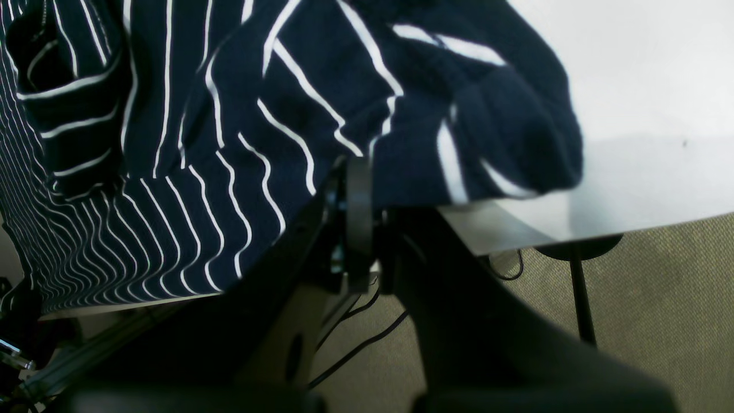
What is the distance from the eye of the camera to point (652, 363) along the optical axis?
2.589 feet

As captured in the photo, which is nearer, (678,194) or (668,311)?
(678,194)

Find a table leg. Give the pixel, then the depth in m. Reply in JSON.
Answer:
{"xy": [580, 298], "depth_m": 0.510}

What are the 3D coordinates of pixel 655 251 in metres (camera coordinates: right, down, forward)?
(0.649, 0.101, 0.699)

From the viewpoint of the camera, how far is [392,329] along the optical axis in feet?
3.940

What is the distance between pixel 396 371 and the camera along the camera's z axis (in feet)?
4.191

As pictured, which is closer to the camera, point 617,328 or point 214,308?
point 214,308

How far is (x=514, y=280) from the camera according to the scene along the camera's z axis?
0.887 meters

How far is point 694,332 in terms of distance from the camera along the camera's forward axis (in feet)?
2.365

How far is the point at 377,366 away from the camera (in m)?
1.318

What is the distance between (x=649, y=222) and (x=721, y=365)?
1.038m

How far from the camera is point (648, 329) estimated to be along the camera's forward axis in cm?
76.6

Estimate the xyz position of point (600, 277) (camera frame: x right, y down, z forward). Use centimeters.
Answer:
(57.7, 17.6, 77.3)

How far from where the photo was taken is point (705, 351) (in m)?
0.724

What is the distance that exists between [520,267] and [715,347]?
0.445 metres

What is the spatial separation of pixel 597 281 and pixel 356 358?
97.4 cm

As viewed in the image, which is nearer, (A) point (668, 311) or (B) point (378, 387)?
(A) point (668, 311)

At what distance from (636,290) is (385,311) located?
2.480 ft
